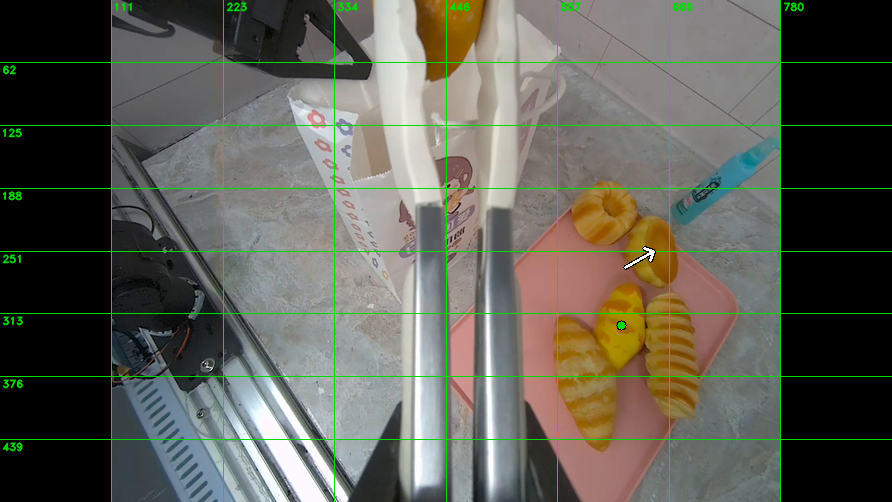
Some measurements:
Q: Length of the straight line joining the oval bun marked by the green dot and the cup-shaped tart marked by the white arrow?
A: Approximately 11.0 centimeters.
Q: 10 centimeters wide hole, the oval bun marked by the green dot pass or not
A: Yep.
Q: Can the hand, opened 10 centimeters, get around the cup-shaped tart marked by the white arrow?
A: Yep.
